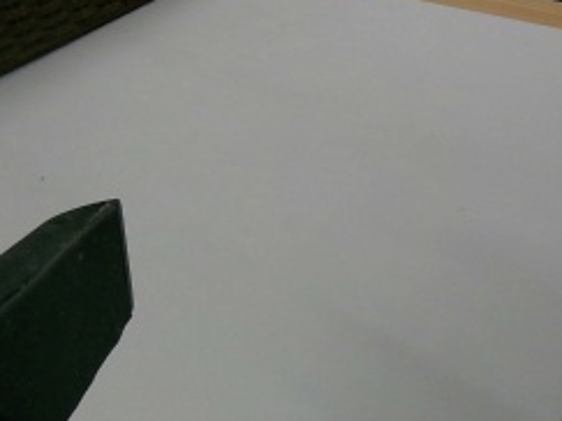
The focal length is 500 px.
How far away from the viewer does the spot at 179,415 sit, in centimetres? 20.8 cm
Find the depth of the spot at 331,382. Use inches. 8.1 in
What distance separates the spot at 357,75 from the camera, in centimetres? 37.0 cm
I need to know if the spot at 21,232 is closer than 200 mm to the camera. No
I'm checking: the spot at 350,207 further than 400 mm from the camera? No
